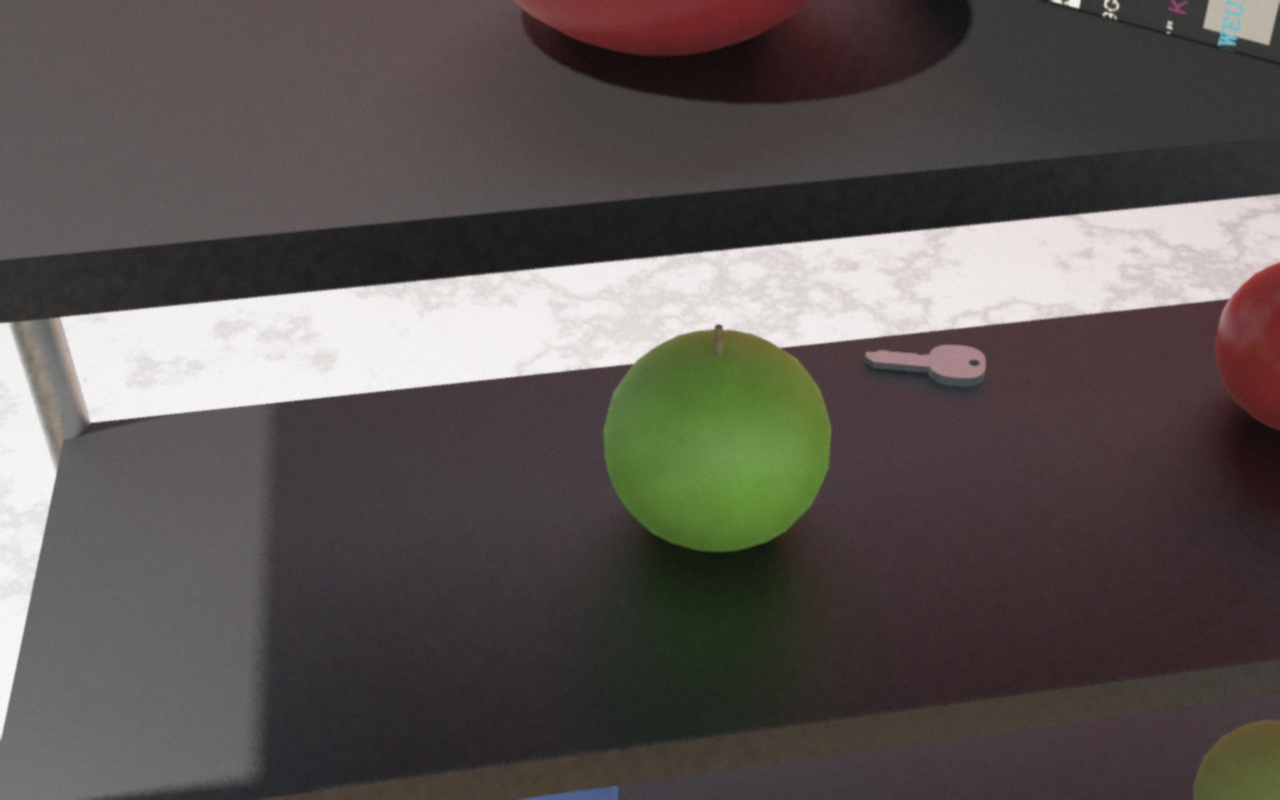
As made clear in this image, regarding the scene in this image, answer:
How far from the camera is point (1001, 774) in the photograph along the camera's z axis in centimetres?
63.4

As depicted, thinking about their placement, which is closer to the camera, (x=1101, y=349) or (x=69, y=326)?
(x=1101, y=349)

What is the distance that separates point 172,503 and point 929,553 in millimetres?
243

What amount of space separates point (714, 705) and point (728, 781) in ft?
0.670

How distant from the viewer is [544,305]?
2.321m

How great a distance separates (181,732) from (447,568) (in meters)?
0.093

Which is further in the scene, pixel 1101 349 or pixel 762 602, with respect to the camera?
pixel 1101 349

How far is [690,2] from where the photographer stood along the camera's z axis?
347mm

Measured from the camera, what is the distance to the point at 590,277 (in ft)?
7.806

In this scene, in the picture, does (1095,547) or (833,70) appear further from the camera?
(1095,547)

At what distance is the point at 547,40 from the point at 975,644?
21.0 centimetres

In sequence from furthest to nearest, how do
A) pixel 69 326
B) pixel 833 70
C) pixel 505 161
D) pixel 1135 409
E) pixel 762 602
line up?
pixel 69 326, pixel 1135 409, pixel 762 602, pixel 833 70, pixel 505 161

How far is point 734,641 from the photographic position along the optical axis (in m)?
0.461

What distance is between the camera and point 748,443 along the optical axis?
45.1cm

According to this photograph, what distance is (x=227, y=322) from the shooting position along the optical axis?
230.1 cm

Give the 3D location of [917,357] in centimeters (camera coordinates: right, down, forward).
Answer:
(9.9, -1.5, 56.5)

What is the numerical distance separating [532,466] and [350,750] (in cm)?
12.7

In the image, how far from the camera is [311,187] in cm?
33.3

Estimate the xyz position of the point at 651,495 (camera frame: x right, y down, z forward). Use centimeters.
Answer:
(0.3, 2.8, 46.1)

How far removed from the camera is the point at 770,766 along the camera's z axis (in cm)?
63.9

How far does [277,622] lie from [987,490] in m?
0.227

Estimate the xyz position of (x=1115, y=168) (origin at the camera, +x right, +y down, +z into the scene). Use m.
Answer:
(0.102, -0.050, 0.342)

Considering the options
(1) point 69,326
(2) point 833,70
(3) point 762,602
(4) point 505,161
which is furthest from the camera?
(1) point 69,326
